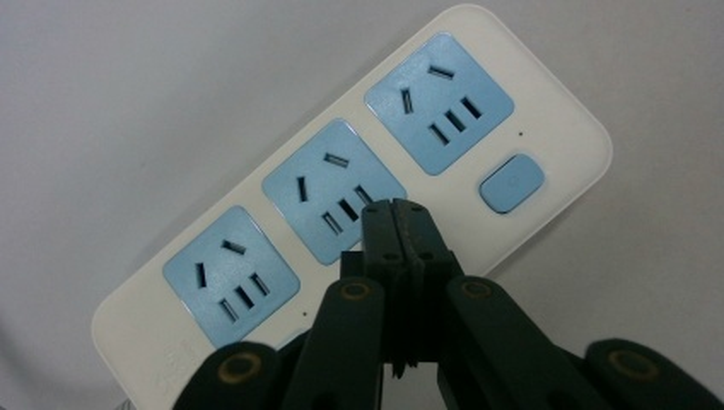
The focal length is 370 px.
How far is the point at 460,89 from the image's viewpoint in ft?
0.374

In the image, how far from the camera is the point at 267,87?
0.503 ft

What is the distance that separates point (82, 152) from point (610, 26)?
0.222 meters

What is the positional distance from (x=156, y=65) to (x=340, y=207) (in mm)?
112

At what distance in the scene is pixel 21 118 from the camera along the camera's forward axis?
0.535ft

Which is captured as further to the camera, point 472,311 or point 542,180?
point 542,180

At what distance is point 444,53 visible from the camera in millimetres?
116

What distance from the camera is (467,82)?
0.114m

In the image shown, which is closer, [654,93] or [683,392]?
[683,392]

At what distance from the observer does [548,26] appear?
0.474 ft

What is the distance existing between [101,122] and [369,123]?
0.405ft

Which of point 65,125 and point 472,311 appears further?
point 65,125

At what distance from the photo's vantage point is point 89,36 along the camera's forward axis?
164 mm

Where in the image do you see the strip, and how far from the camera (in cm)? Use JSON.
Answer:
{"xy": [359, 180], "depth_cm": 11.4}

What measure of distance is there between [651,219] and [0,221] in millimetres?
262

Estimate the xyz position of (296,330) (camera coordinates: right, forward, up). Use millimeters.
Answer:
(-20, 112, -38)

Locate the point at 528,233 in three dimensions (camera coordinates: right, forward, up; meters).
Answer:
(0.049, 0.109, -0.008)

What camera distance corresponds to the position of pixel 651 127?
0.448 ft
